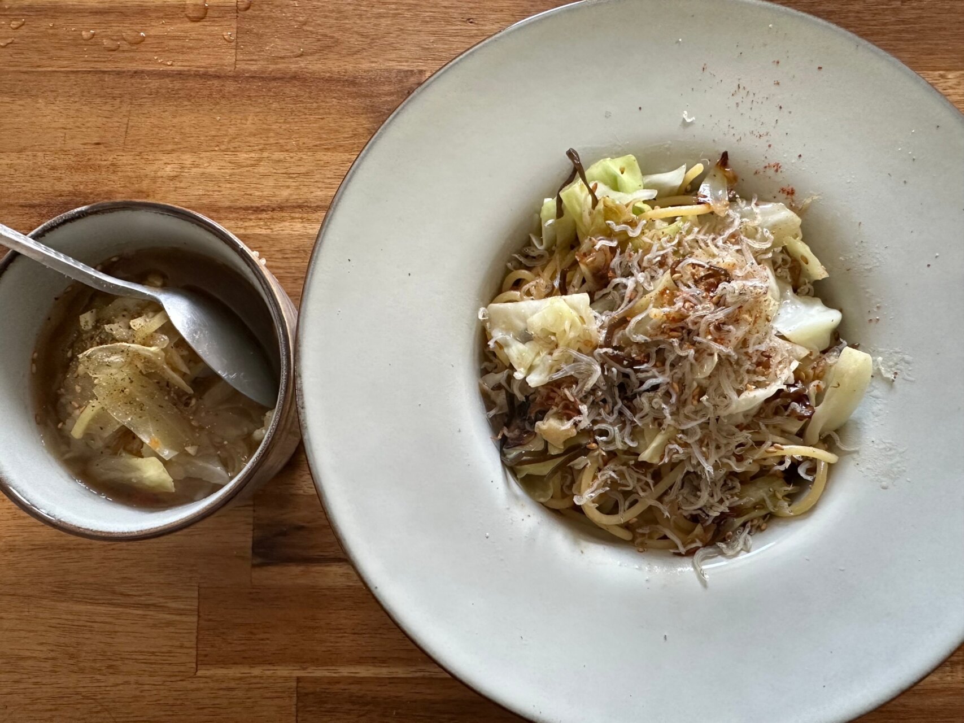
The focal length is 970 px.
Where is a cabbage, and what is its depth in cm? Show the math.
Position in the image: (138, 395)
Endpoints: (97, 346), (182, 449)
Apparent span = sqrt((182 - 97)**2 + (449 - 346)**2) = 134 px
Physical span ~ 4.6 cm
Distance = focal length * physical span / apparent span = 970 * 4.6 / 134 = 33.3 cm
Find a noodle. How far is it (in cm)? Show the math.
Position in the image: (665, 365)
Endpoints: (602, 163), (723, 553)
Apparent span = sqrt((723 - 602)**2 + (553 - 163)**2) = 408 px
Physical span ~ 14.2 cm
Distance = focal length * physical span / apparent span = 970 * 14.2 / 408 = 33.8 cm
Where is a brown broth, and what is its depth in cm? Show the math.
Position in the image: (68, 347)
Endpoints: (64, 465), (204, 256)
Apparent span = sqrt((204 - 64)**2 + (465 - 256)**2) = 252 px
Physical span ~ 9.0 cm
Distance = focal length * physical span / apparent span = 970 * 9.0 / 252 = 34.6 cm
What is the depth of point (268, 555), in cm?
36.7
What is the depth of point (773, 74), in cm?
32.7
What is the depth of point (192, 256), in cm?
34.8
